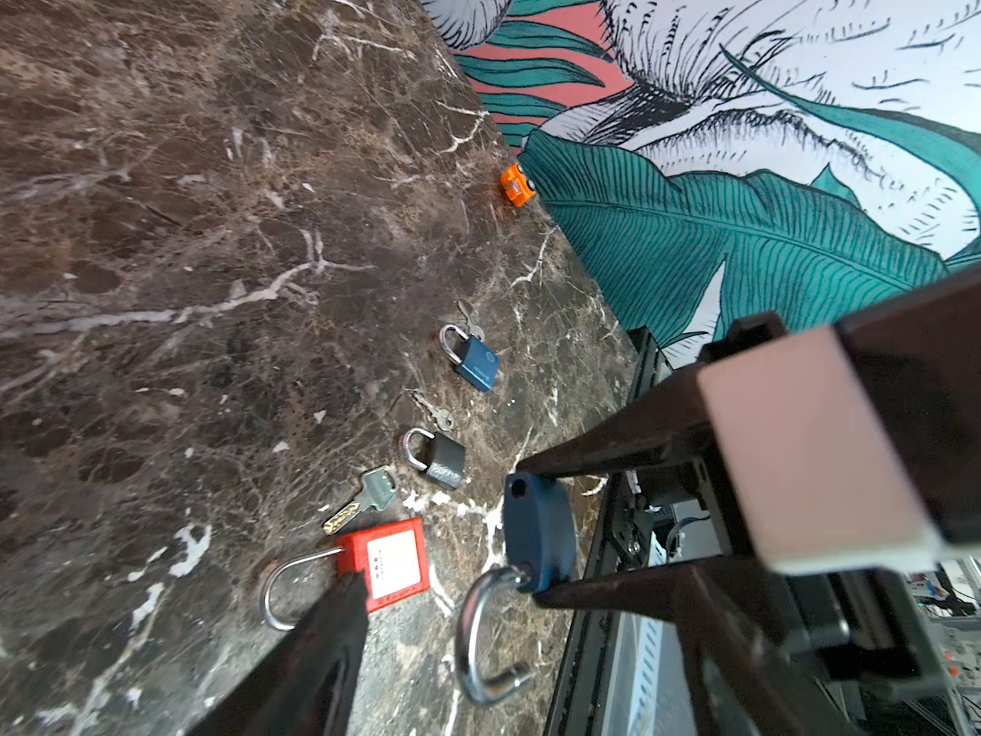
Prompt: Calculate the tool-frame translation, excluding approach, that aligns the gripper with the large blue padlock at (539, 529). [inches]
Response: You'd move 0.4 in to the right and 1.0 in down.

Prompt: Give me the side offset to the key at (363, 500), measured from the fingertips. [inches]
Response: Best guess: 3.6 in to the left.

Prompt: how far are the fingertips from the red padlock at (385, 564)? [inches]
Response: Around 6.4 in to the red padlock at (385, 564).

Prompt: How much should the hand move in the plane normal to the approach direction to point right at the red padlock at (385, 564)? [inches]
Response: In the end effector's frame, pointing the fingers straight at the red padlock at (385, 564) calls for a shift of 2.8 in to the left and 4.4 in down.

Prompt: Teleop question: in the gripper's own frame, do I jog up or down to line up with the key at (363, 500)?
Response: In gripper coordinates, the vertical direction toward the key at (363, 500) is down.

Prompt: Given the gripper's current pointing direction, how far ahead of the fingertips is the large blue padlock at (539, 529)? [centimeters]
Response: Something like 4.1 cm.

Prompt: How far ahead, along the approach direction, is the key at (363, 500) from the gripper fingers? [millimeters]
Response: Around 127 mm to go.

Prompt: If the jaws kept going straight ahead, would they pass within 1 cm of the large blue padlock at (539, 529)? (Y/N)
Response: N

